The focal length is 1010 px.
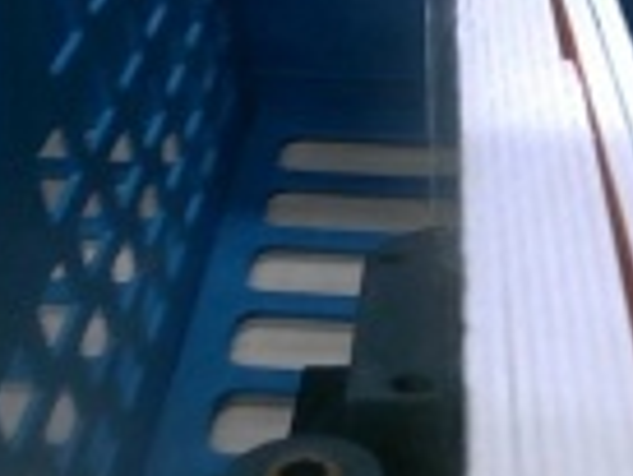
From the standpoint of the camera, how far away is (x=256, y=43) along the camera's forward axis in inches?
11.32

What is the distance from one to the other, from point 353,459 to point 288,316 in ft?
0.556

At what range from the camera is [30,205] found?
0.481 ft

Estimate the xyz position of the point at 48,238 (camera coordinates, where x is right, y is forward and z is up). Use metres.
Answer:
(-0.039, 0.153, 0.000)

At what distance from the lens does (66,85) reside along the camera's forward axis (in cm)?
15.9

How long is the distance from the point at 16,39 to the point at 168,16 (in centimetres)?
7.1

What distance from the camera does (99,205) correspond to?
178mm

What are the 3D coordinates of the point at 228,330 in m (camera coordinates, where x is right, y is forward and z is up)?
(-0.020, 0.240, -0.022)

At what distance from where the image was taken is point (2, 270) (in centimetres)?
13.8

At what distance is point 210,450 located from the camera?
0.707 feet

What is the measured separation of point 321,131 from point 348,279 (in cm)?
5.9

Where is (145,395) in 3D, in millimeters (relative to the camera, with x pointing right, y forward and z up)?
(-34, 211, -32)

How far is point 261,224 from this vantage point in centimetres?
26.8

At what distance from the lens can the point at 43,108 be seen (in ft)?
0.496

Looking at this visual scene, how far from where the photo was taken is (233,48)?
0.272 m

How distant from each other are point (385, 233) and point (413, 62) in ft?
0.189

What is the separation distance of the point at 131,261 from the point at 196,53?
0.192ft
